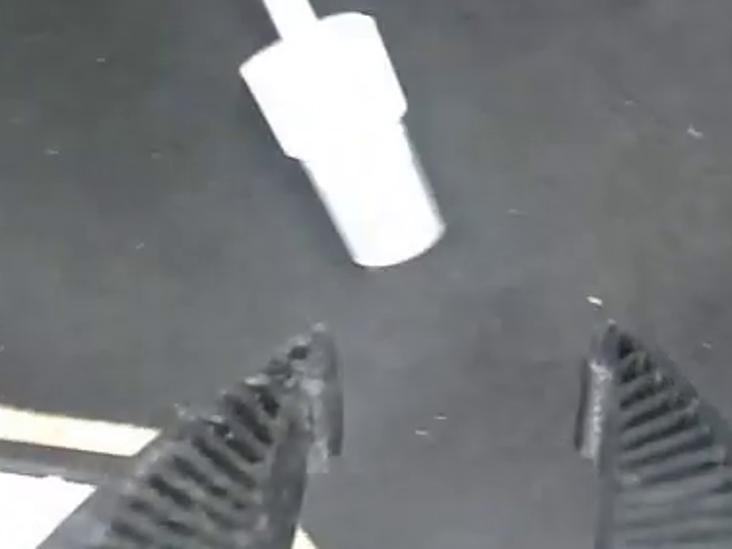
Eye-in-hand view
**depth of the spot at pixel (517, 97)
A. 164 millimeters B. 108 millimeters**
A. 164 millimeters

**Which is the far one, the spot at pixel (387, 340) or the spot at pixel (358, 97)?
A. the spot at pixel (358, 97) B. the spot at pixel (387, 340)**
B. the spot at pixel (387, 340)

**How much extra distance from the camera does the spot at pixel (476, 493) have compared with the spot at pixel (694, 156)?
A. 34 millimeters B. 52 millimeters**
A. 34 millimeters

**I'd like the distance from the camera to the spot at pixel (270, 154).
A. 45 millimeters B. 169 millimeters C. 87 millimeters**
B. 169 millimeters

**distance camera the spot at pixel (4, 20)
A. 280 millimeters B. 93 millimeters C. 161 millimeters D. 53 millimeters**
C. 161 millimeters

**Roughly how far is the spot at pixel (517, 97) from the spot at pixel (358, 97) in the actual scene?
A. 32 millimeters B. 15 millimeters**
A. 32 millimeters

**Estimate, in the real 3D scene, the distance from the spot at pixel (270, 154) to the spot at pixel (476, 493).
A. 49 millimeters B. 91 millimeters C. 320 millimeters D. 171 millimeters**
B. 91 millimeters

